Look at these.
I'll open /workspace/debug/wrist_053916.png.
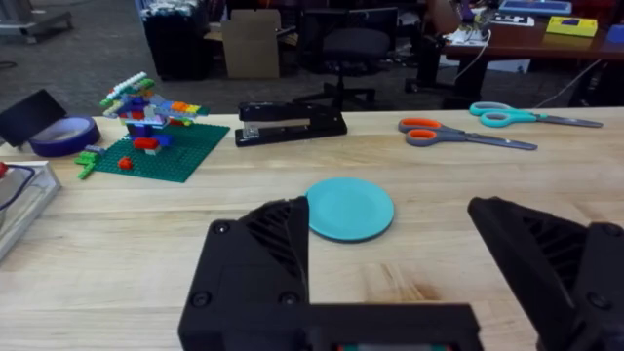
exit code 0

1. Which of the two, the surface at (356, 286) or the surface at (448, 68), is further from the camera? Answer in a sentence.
In terms of distance to the camera, between the surface at (356, 286) and the surface at (448, 68) the larger belongs to the surface at (448, 68).
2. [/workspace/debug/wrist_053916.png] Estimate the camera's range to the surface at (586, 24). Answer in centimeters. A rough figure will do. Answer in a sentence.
The estimated depth of the surface at (586, 24) from the camera is 142 cm.
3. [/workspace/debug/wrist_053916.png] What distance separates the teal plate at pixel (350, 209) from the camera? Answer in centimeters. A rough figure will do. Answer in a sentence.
The distance from the camera to the teal plate at pixel (350, 209) is 44 cm.
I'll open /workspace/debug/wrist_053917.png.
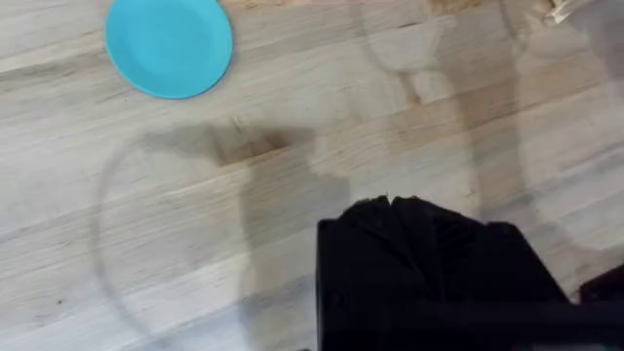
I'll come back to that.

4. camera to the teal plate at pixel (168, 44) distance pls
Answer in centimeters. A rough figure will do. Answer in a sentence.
The teal plate at pixel (168, 44) sits 34 cm from the camera.
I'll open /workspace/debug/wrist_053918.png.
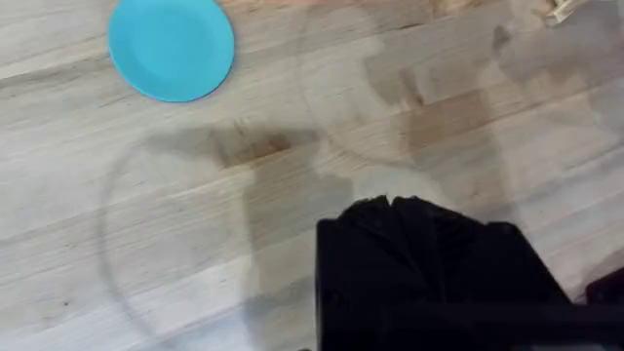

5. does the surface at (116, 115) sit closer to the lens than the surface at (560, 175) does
yes
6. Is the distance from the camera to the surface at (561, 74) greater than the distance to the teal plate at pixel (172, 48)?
yes
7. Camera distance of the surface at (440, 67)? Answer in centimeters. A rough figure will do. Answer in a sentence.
The estimated depth of the surface at (440, 67) from the camera is 41 cm.
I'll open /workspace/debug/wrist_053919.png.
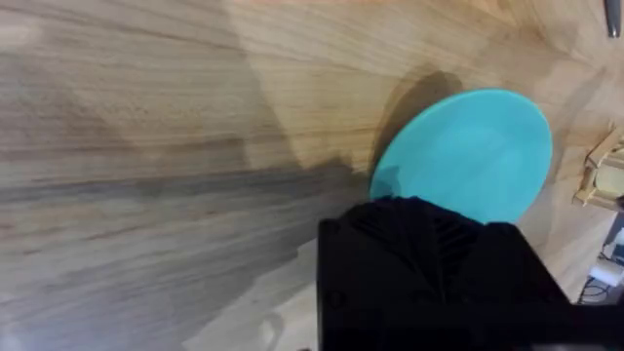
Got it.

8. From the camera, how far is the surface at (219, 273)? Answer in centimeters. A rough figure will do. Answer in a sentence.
Seen from the camera, the surface at (219, 273) lies at a depth of 15 cm.
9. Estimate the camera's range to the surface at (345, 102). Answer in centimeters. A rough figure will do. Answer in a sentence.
The surface at (345, 102) is at a depth of 17 cm.
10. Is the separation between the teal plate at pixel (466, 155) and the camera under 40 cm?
yes
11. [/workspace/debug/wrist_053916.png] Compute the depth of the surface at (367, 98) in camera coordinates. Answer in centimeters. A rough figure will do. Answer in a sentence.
The photo places the surface at (367, 98) at a depth of 276 cm.
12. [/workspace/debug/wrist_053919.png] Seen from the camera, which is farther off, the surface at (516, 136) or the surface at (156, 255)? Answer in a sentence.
Given the surface at (516, 136) and the surface at (156, 255), the farther one from the lens is the surface at (516, 136).
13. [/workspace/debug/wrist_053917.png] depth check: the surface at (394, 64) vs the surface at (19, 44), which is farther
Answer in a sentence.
Out of the surface at (394, 64) and the surface at (19, 44), the one further from the camera is the surface at (394, 64).
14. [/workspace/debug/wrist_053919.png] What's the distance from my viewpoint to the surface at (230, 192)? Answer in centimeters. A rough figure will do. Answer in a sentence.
The distance from the camera to the surface at (230, 192) comes out to 14 cm.
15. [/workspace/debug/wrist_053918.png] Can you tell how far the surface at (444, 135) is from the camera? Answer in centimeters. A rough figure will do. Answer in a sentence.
The depth at the surface at (444, 135) is 42 cm.
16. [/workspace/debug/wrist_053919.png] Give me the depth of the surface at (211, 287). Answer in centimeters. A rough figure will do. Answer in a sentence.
The depth at the surface at (211, 287) is 15 cm.
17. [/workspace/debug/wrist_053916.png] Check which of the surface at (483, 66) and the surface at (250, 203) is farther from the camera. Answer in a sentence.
Comparing the surface at (250, 203) and the surface at (483, 66), the more distant object is the surface at (483, 66).
